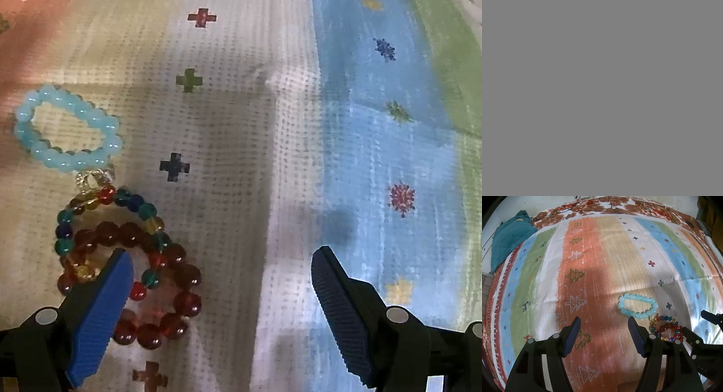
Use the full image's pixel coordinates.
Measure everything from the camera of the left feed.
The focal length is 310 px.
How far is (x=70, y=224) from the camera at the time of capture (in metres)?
0.147

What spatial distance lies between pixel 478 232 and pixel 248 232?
0.558 ft

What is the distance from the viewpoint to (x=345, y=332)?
82 millimetres

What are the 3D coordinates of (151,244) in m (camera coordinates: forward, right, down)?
(0.150, -0.044, 0.024)

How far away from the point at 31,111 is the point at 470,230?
307mm

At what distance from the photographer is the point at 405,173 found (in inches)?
7.06

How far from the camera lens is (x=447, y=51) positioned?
0.726 feet

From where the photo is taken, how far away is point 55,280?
5.57 inches

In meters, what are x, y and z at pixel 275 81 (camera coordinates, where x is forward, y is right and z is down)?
(0.183, 0.022, -0.070)

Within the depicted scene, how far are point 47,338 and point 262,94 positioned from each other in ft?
0.537

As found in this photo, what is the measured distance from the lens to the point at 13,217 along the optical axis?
0.145m

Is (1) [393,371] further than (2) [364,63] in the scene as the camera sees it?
No

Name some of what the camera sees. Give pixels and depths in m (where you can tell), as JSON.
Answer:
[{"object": "dark red bracelet", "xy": [171, 292]}, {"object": "multicoloured bracelet", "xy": [105, 231]}, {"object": "striped bedcover", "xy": [328, 100], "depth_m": 0.184}, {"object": "pale blue bracelet", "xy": [66, 131]}]

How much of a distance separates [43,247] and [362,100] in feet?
0.696

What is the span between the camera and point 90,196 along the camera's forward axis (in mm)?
155

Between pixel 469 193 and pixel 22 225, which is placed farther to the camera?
pixel 469 193

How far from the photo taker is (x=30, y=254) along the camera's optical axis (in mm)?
142

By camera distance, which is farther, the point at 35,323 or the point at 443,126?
the point at 443,126
